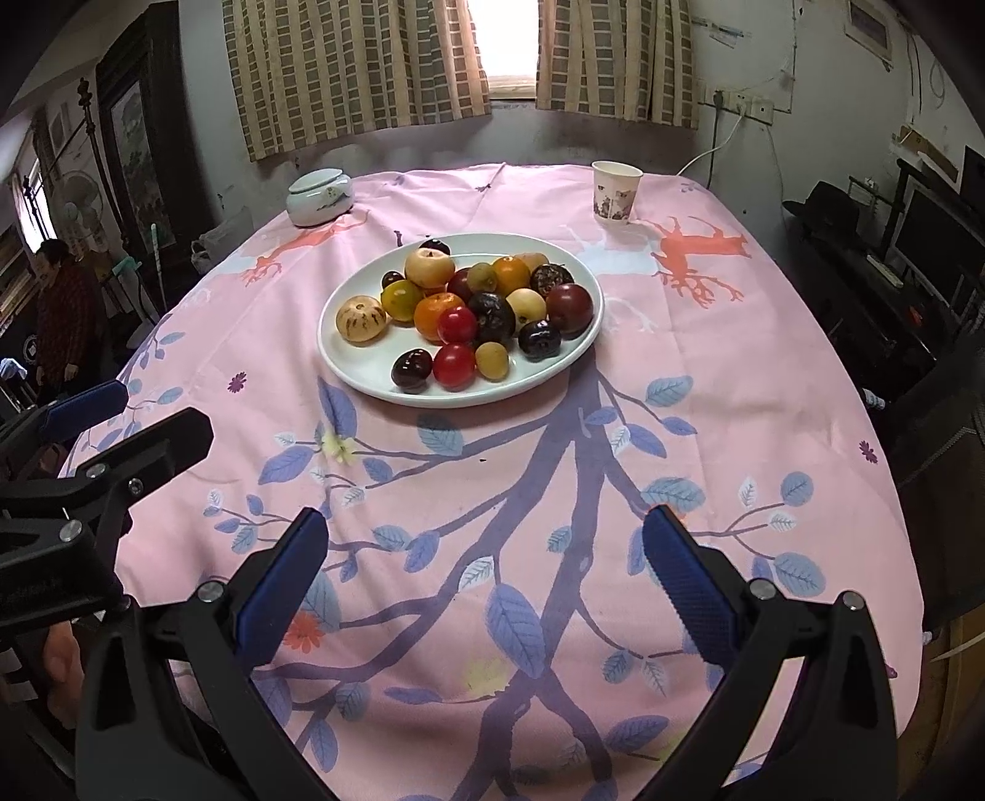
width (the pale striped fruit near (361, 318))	4.4 cm.
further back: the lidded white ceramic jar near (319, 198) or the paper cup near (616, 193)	The lidded white ceramic jar.
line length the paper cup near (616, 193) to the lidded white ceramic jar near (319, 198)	49.4 cm.
